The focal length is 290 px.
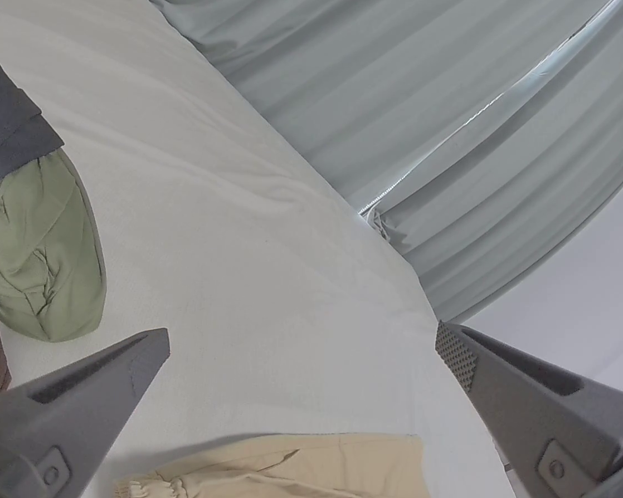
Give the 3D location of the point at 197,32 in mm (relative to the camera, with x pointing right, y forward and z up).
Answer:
(-396, 767, 730)

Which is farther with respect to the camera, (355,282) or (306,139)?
(306,139)

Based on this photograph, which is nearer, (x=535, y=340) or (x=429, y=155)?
(x=429, y=155)

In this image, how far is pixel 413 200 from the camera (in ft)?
4.584

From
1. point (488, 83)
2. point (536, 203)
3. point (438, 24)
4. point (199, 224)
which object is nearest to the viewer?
point (199, 224)

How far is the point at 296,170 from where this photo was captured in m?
0.933

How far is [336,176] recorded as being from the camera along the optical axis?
1.260 meters

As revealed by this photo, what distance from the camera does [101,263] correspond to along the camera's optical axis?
198mm

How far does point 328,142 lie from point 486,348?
1.167m

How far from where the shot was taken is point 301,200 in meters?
0.774

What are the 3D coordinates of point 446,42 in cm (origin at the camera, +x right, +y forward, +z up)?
(54.6, 88.2, 77.7)

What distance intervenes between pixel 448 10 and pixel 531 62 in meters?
0.514

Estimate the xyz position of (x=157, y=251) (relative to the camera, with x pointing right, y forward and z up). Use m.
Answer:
(-0.162, 0.285, -0.007)

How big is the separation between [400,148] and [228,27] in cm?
85.6

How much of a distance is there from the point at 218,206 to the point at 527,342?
2.186 m

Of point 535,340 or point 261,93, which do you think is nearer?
point 261,93

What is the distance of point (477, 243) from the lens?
1.644m

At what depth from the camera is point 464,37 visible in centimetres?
86.9

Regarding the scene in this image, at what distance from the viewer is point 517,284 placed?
1.874 metres

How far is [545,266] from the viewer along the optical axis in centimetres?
177.6

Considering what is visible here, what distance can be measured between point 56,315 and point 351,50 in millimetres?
1119

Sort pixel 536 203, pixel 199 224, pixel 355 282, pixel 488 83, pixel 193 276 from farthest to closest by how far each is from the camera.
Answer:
pixel 536 203 → pixel 488 83 → pixel 355 282 → pixel 199 224 → pixel 193 276

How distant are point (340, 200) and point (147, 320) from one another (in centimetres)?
102.9
